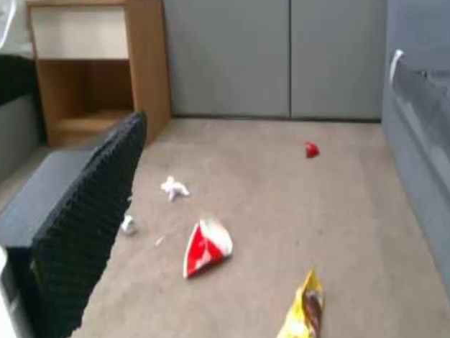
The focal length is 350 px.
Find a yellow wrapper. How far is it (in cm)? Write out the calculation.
Location: (303, 312)
Edge pixels: (291, 306), (321, 319)
Apparent size = √((321 - 291)² + (319 - 306)²) = 33 px
True size ≈ 5.9 cm
Distance from the camera = focal length × true size / apparent size = 350 × 5.9 / 33 = 62.6 cm
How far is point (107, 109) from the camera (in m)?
1.494
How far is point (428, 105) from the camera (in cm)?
77.6
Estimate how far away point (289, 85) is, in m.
1.476
